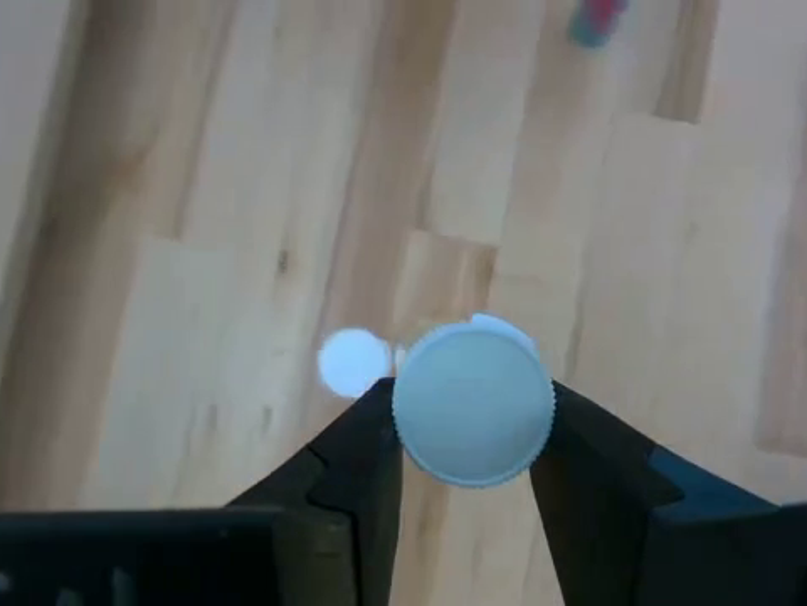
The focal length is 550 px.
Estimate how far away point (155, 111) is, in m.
0.277
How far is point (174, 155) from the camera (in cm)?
27.5
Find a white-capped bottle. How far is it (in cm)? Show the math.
Location: (474, 404)
Opposite edges: (437, 328), (509, 480)
Size in the image = √((509 − 437)² + (480 − 328)²) = 168 px
True size ≈ 2.8 cm
Depth = focal length × true size / size in the image = 550 × 2.8 / 168 = 9.2 cm
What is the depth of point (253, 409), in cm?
26.6
